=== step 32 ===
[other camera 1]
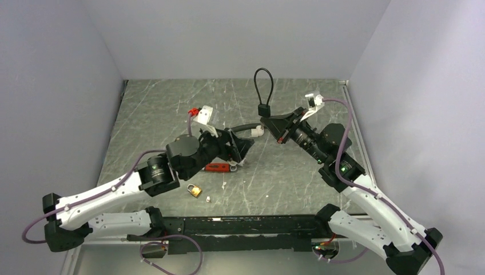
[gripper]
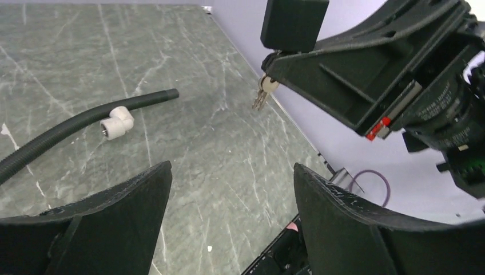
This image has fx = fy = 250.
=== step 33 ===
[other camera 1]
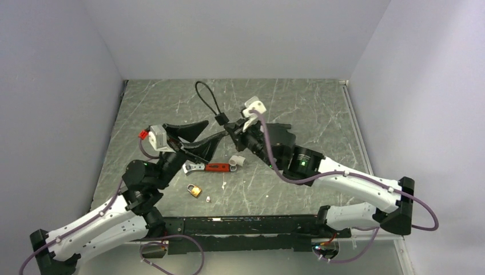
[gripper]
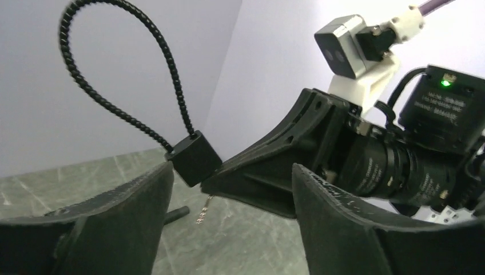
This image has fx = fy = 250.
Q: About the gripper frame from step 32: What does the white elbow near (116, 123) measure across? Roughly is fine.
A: ~6 cm.
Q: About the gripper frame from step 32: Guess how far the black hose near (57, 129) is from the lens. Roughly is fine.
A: ~41 cm.
